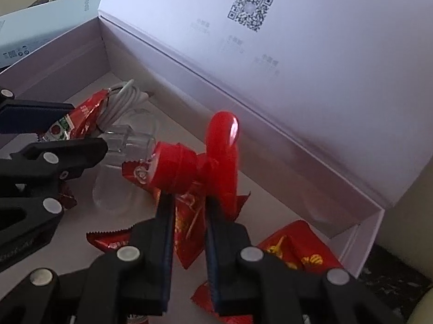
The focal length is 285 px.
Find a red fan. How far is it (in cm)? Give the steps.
Position in the image: (188, 162)
Edge pixels: (149, 166), (238, 166)
Apparent size = 238 − 149 = 89 px
True size ≈ 3.2 cm
Distance from the camera = focal length × true size / apparent size = 285 × 3.2 / 89 = 10.2 cm
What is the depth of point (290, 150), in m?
0.137
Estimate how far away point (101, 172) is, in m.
0.175
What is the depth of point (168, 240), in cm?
8.4
